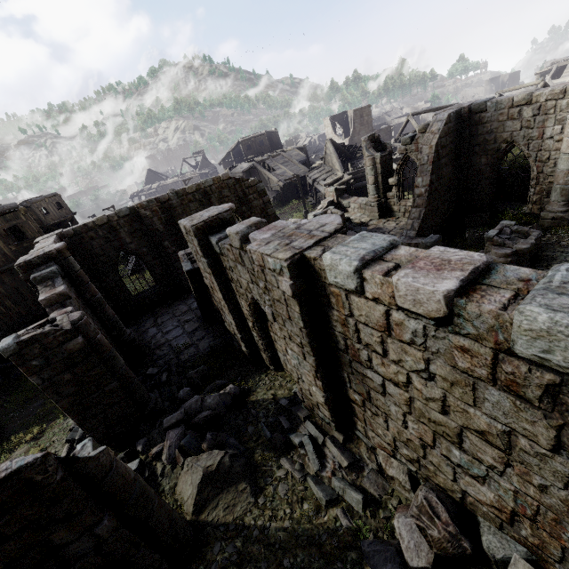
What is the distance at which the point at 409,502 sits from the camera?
5.03 meters

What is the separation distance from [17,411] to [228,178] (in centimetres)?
1680

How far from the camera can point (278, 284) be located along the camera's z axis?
4812 millimetres

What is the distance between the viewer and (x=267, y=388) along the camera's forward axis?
9172mm

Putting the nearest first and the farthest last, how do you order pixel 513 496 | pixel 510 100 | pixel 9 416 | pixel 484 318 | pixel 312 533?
pixel 484 318 < pixel 513 496 < pixel 312 533 < pixel 510 100 < pixel 9 416

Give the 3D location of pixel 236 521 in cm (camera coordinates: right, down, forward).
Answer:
(-95, 471, 566)

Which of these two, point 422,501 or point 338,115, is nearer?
point 422,501

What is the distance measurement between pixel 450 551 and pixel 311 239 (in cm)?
475

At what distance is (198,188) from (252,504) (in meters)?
16.4

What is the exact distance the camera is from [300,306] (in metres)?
4.64

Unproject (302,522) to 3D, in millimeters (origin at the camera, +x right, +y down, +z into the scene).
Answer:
(339, 4425, 5293)

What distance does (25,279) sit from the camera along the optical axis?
1034cm

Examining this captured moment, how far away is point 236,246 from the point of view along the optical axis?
6586 millimetres

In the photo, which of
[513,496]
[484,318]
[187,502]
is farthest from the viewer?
[187,502]

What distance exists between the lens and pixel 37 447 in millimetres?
9945

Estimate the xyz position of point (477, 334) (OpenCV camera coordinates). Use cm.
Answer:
(177, 46, 261)

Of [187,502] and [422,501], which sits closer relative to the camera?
[422,501]

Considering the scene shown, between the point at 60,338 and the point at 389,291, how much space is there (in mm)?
7648

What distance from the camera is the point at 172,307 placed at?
57.0ft

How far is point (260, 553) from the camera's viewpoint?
16.5 ft

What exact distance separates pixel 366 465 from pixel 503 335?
468 centimetres

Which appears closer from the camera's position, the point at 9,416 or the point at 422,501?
the point at 422,501

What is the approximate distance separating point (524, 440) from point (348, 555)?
370 centimetres
